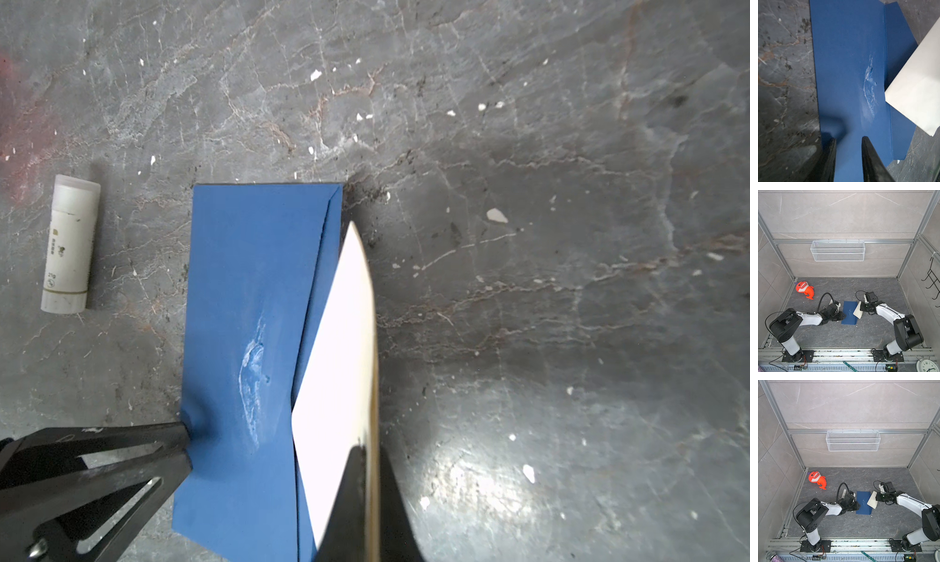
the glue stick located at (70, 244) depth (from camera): 9.1 in
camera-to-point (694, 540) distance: 4.6 in
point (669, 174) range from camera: 4.7 in
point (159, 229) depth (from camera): 8.7 in
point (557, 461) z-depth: 5.2 in
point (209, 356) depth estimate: 8.0 in
